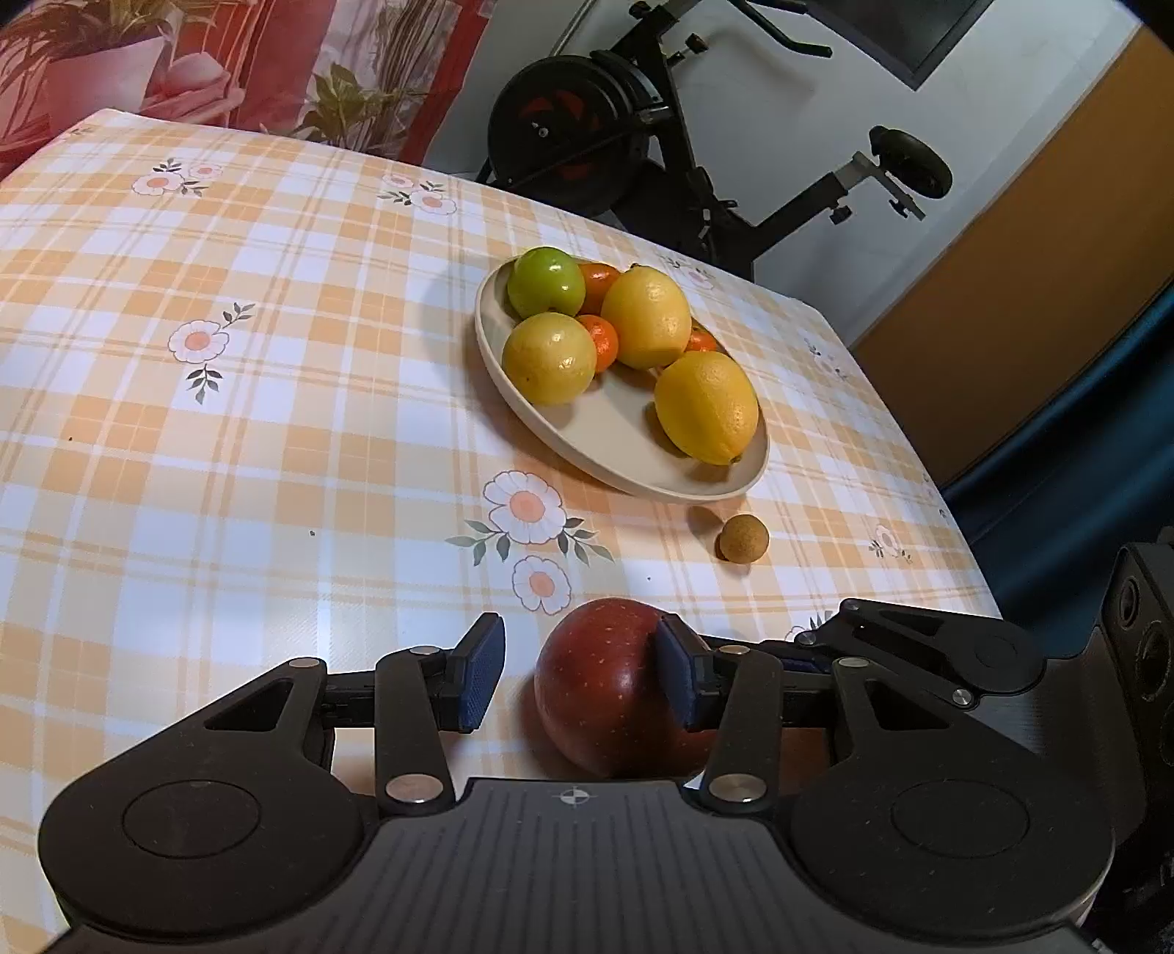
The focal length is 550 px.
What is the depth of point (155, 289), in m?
0.20
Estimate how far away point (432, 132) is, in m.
0.85
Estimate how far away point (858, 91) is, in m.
0.96
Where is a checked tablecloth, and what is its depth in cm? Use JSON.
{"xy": [220, 440], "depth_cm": 18.7}
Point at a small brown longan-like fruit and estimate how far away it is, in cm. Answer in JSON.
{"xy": [743, 539], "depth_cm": 27.3}
